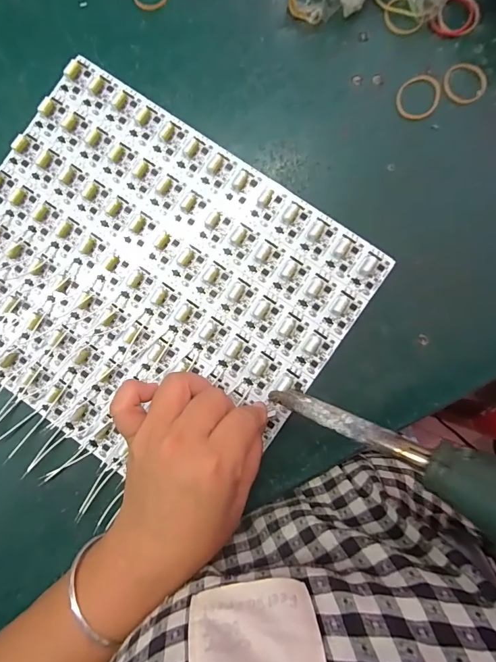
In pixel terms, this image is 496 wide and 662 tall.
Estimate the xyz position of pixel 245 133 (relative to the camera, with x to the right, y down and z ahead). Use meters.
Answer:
(-0.005, -0.150, 0.289)

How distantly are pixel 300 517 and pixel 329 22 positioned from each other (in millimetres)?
357

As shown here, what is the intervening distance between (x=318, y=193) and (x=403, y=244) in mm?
72

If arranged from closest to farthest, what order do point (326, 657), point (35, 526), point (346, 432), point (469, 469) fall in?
point (326, 657) < point (469, 469) < point (346, 432) < point (35, 526)

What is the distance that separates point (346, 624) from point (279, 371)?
0.487 ft

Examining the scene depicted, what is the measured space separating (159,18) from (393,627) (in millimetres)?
408

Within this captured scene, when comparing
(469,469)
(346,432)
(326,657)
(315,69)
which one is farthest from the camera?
(315,69)

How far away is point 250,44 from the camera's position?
11.44 inches

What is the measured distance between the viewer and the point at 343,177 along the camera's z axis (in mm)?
295

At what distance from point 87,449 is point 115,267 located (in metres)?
0.139

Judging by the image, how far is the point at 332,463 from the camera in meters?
0.286

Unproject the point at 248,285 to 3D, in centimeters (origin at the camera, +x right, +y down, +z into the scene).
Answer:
(-0.2, -3.4, 28.4)

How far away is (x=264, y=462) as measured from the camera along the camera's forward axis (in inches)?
11.13

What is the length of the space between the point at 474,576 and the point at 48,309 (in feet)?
0.978

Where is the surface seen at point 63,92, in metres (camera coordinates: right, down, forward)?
(-0.145, -0.186, 0.275)

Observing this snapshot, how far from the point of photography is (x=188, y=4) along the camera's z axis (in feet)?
0.944

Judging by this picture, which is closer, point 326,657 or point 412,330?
point 326,657

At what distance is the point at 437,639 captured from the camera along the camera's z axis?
0.171m

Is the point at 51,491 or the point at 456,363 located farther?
the point at 456,363

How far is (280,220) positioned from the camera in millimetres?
288

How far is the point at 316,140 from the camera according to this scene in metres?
0.294

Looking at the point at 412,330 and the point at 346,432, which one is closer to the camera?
the point at 346,432

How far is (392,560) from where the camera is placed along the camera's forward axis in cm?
20.7
